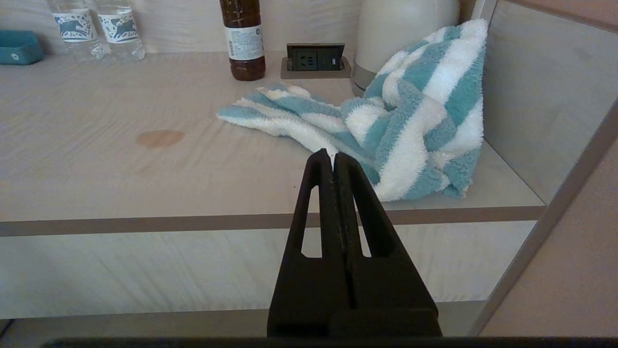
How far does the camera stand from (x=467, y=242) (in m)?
0.332

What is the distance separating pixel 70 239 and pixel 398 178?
32.2 centimetres

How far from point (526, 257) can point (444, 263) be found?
9.6cm

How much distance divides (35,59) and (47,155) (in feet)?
1.394

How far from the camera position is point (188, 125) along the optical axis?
1.433ft

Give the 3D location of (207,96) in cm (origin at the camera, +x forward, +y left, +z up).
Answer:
(51.5, 16.9, 13.1)

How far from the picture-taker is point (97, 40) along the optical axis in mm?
645

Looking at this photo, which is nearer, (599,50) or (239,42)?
(599,50)

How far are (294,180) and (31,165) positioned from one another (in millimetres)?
311

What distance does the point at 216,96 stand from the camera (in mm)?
515

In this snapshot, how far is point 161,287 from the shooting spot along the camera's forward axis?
1.165 feet

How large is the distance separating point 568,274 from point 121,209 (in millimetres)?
454

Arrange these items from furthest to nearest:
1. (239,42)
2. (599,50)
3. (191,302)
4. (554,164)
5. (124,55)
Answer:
(124,55) → (239,42) → (191,302) → (554,164) → (599,50)

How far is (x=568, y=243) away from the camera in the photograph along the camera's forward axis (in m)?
0.306

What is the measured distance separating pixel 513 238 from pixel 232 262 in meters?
0.306

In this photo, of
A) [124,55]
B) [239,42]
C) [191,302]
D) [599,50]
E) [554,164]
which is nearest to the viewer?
[599,50]

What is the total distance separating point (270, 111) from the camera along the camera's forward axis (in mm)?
430

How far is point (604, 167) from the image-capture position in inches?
10.51

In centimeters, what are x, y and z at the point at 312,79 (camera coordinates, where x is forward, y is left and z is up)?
(57.6, -0.6, 17.9)

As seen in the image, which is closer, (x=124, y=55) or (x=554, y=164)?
(x=554, y=164)

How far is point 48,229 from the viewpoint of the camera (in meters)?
0.294

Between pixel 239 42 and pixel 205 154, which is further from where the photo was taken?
pixel 239 42

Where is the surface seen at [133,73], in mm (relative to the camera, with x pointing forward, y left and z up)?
(597, 341, 198)
